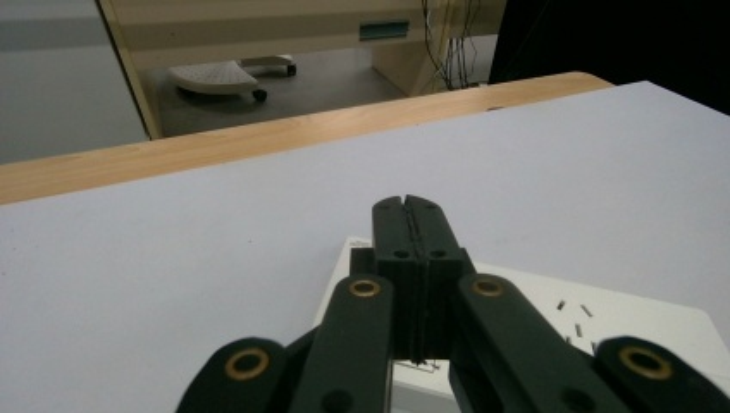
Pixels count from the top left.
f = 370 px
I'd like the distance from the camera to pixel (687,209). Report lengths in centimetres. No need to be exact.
32

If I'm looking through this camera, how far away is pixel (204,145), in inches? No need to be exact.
15

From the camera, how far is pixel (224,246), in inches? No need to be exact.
10

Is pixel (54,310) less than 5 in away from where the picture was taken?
No

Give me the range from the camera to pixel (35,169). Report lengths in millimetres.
336

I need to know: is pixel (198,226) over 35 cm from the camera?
No

